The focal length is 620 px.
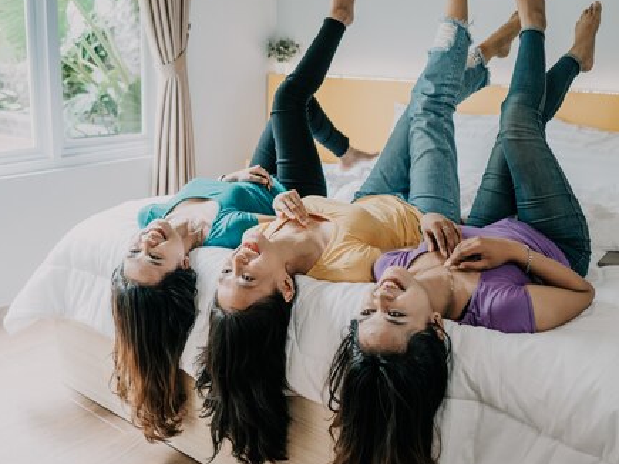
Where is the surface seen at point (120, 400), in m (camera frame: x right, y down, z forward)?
(-0.62, 0.55, 2.03)

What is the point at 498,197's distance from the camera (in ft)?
6.58

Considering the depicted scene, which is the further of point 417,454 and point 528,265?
point 528,265

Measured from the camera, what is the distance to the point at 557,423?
120 cm

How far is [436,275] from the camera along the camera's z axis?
1517 millimetres

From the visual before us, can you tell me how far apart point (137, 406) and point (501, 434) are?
0.98 m

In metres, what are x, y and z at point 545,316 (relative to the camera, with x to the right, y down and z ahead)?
(0.52, 0.19, 1.38)

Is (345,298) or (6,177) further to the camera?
(6,177)

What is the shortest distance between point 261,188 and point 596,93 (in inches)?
71.6

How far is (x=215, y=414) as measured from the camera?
60.5 inches

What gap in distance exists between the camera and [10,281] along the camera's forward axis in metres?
2.95

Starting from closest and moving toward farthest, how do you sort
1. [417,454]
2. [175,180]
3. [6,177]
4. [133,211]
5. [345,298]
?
[417,454]
[345,298]
[133,211]
[6,177]
[175,180]

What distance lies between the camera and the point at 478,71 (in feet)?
7.38

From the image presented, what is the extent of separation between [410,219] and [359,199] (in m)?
0.29

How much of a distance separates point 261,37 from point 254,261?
2.95 m

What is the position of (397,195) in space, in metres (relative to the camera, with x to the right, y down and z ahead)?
(0.31, -0.13, 2.19)

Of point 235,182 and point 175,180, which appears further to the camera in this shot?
point 175,180

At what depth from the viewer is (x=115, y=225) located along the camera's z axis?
202 centimetres

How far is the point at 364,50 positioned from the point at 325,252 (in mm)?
2374

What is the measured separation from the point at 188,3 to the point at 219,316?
251 cm

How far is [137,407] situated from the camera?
67.9 inches

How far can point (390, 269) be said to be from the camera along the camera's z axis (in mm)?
1412

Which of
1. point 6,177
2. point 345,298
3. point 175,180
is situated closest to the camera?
point 345,298
